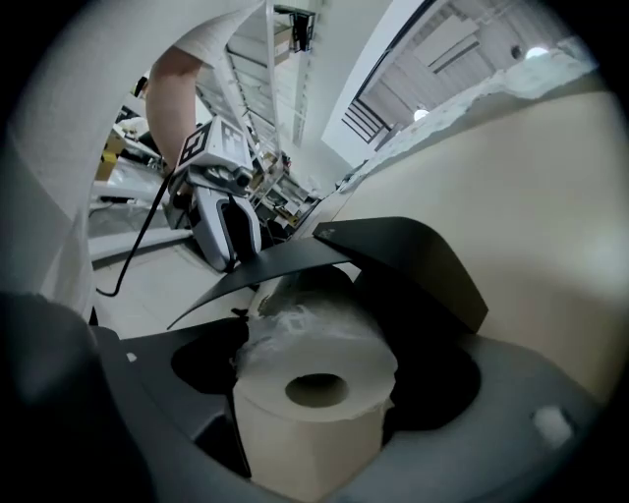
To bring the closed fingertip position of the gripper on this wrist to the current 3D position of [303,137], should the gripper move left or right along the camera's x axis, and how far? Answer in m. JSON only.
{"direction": "left", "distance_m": 0.222}

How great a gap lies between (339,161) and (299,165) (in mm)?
969

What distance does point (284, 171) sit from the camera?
2.731 meters

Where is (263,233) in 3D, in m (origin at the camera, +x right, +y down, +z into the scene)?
(-0.769, -0.193, 2.107)

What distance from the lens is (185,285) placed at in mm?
939

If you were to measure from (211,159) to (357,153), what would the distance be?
2.537 metres

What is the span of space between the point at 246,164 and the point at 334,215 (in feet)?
1.714

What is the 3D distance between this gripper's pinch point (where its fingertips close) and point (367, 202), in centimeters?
39.4

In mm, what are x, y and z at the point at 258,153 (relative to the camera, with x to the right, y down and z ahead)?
(-664, -1080, 1496)

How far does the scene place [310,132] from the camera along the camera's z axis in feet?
6.699

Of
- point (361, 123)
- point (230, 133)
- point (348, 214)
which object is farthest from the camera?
point (361, 123)

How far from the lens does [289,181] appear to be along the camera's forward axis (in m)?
2.806

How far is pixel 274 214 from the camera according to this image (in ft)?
9.185

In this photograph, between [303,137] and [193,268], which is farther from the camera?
[303,137]

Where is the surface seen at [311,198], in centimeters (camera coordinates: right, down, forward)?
(-9.9, -94.0, 284.3)

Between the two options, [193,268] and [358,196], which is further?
[193,268]

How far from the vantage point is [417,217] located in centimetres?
19.4

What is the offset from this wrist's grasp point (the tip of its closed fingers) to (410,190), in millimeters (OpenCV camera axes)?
(192, -164, 145)

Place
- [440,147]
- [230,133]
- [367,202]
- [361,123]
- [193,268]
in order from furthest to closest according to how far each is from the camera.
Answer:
1. [361,123]
2. [193,268]
3. [367,202]
4. [440,147]
5. [230,133]

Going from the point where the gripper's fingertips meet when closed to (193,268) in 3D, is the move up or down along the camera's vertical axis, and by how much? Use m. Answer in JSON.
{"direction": "down", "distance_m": 0.155}

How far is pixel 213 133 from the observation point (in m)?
0.132

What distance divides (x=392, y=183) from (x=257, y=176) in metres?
2.129

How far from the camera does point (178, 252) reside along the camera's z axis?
1.133m

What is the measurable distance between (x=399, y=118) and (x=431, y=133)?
4.206 m

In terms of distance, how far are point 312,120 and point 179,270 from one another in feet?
8.021

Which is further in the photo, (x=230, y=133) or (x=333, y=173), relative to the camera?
(x=333, y=173)

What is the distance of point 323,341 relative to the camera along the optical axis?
3.04 inches
